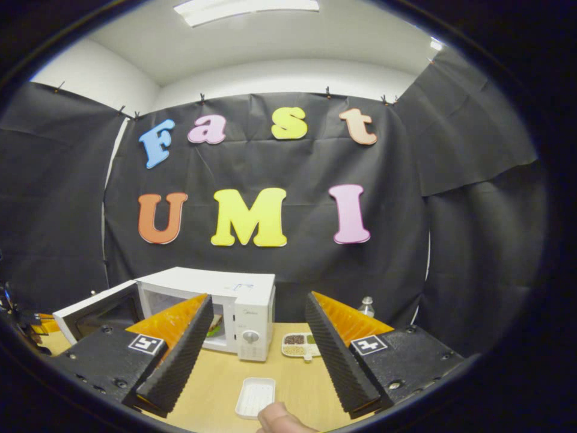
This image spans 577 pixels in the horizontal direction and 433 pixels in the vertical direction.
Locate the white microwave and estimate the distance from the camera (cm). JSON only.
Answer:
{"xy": [234, 298], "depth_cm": 43.9}

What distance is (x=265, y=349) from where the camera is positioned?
40.1 cm

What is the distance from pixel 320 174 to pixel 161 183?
842 millimetres

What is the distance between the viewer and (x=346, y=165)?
2.995 feet

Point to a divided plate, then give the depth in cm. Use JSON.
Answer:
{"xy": [299, 344], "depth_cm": 50.6}

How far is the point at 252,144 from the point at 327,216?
563mm

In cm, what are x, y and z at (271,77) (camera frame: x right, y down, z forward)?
(-6.7, -136.1, 124.0)

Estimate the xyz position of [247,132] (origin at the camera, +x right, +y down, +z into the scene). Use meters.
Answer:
(-0.203, -0.518, 0.930)

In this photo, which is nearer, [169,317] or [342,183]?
[169,317]

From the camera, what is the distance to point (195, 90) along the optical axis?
4.303 feet

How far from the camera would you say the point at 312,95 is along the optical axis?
38.01 inches

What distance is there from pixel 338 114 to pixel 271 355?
1311mm

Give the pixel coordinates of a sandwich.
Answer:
[214,325]

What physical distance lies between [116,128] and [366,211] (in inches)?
69.99

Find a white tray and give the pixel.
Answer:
[255,397]

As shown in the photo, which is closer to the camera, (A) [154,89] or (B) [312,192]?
(B) [312,192]

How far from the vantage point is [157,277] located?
1.689ft

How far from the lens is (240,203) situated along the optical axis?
0.887m

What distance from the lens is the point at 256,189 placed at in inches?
35.50

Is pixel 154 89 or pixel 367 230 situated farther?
pixel 154 89

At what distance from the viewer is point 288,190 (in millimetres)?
900
